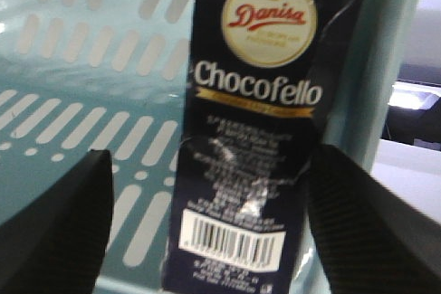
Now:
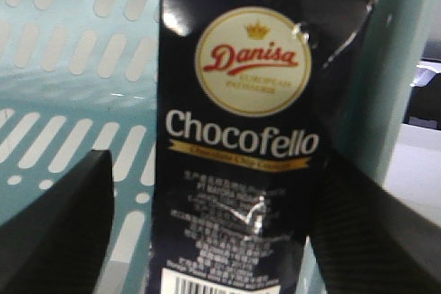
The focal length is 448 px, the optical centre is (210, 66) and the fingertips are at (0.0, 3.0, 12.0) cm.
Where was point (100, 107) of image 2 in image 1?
[136, 102]
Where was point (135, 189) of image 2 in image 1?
[164, 173]
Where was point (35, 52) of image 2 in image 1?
[84, 49]
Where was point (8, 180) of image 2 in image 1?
[52, 157]
